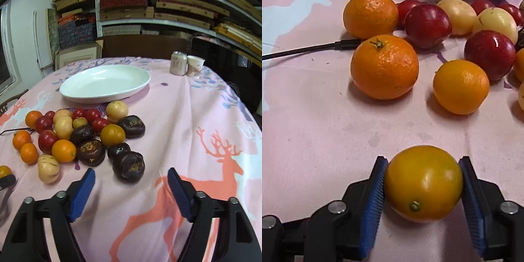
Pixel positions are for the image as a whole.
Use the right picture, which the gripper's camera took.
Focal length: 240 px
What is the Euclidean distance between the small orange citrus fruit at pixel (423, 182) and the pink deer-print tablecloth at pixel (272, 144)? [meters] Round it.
about 0.10 meters
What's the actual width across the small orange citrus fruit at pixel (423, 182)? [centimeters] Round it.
about 3 centimeters
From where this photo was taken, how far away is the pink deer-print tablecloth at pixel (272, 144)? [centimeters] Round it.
about 12 centimeters
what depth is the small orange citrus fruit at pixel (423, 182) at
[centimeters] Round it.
about 9 centimeters
